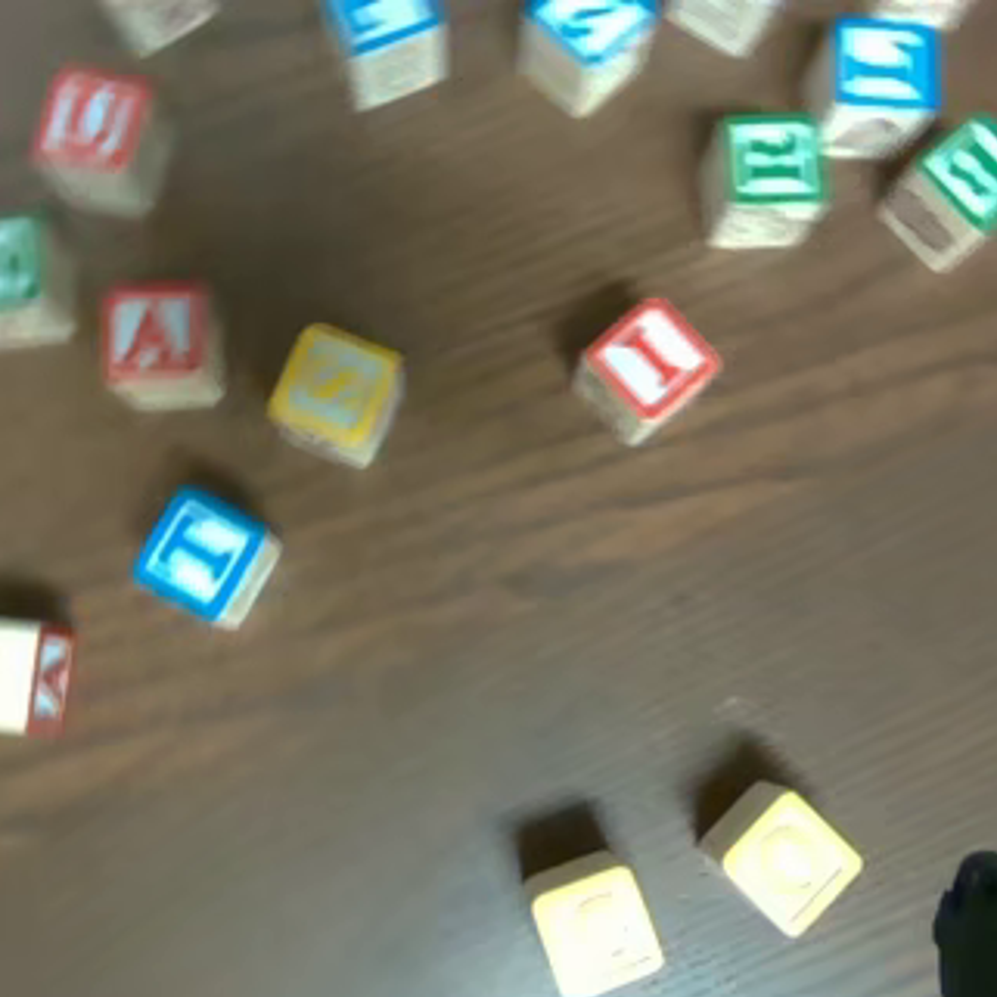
The yellow-topped cube at (x=336, y=392) lies, in relation to the yellow cube at (x=594, y=920), on the left side of it in the image.
In this shot, the vertical image direction of the yellow-topped cube at (x=336, y=392) with respect to the yellow cube at (x=594, y=920) is up.
